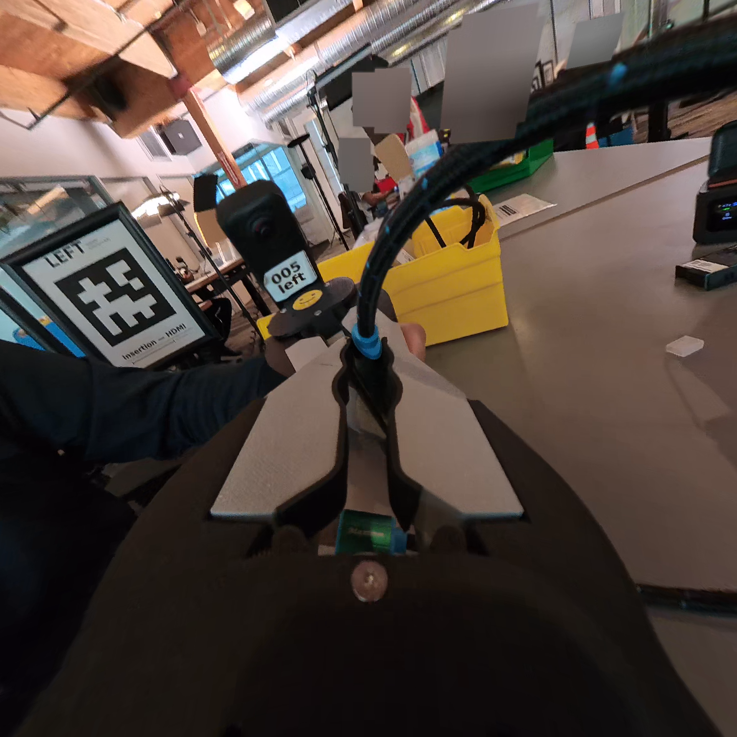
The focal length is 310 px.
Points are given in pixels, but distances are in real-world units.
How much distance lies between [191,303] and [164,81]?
5520 millimetres

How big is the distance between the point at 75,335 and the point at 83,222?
0.731 ft

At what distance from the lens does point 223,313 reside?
2.37 meters

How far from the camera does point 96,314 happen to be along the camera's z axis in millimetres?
633

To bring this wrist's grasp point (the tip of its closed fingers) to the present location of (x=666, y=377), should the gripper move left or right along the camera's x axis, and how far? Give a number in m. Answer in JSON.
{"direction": "right", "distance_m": 0.197}

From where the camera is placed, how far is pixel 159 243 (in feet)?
14.72

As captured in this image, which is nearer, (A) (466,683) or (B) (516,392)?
(A) (466,683)

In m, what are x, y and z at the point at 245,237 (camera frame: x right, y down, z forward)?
(-0.079, -0.085, 0.200)

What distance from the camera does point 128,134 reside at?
4.41 meters

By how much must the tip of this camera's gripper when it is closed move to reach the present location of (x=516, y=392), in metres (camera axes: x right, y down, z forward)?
(0.119, 0.033, 0.094)

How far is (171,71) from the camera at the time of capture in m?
3.87

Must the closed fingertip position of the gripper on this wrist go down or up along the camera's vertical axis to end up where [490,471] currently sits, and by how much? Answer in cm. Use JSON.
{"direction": "down", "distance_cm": 3.8}

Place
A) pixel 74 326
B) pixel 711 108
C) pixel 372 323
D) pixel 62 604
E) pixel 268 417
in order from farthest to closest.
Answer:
1. pixel 711 108
2. pixel 74 326
3. pixel 62 604
4. pixel 372 323
5. pixel 268 417

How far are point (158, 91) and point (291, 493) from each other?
6204mm

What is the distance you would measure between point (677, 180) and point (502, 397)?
0.49 metres

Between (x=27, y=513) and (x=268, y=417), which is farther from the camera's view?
(x=27, y=513)

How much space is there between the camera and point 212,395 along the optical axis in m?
0.37

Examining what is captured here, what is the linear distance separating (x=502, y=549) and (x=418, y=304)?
28.4cm

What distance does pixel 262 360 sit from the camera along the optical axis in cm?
34.1

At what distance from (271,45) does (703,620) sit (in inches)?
204.89

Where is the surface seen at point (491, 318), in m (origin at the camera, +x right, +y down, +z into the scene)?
(0.127, -0.052, 0.319)

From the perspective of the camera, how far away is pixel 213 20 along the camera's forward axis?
11.110ft

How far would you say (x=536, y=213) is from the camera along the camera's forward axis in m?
0.59

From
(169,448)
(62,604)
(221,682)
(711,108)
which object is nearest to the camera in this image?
(221,682)

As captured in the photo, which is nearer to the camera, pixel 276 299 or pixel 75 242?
pixel 276 299

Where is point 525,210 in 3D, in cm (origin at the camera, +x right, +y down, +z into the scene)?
(31.9, -32.1, 63.0)

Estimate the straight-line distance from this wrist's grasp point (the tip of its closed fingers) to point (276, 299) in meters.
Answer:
0.13
